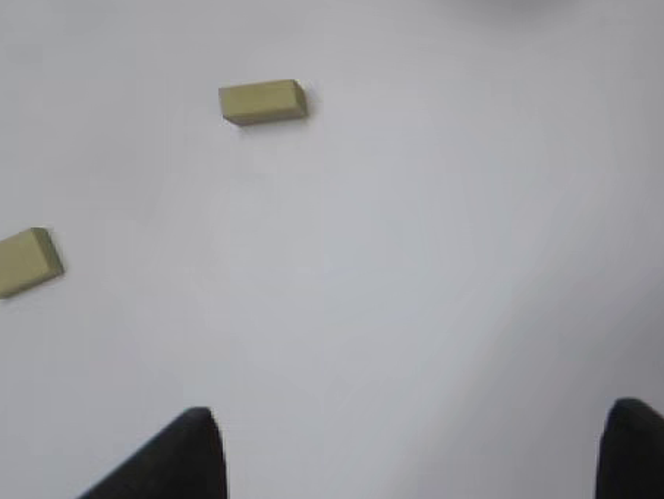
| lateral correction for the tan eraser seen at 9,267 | left |
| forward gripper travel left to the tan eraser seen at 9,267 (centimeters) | 19.5 |
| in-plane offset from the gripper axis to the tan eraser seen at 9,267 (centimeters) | left 17.0; down 3.8 |
